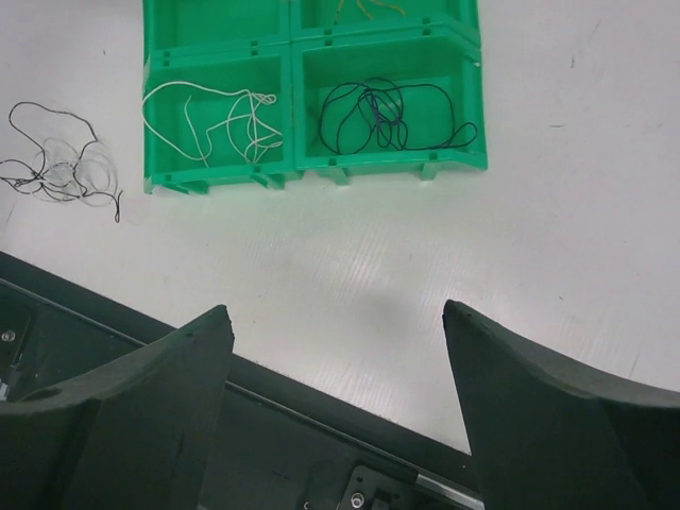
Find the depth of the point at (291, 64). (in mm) I'd estimate 379 millimeters.
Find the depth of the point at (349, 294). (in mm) I'd estimate 441 millimeters.
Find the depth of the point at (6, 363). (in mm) I'd estimate 486 millimeters.
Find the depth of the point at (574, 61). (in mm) I'd estimate 419 millimeters.
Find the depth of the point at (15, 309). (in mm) I'd estimate 488 millimeters.
